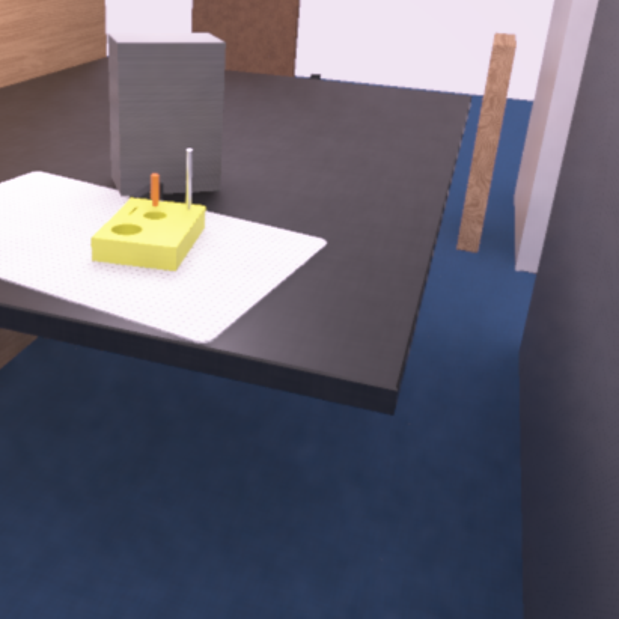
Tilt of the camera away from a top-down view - 63°
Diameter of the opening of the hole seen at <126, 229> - 3 centimetres
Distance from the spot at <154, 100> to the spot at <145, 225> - 20 centimetres
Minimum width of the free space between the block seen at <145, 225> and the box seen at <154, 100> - 8 centimetres
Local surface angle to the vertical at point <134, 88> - 0°
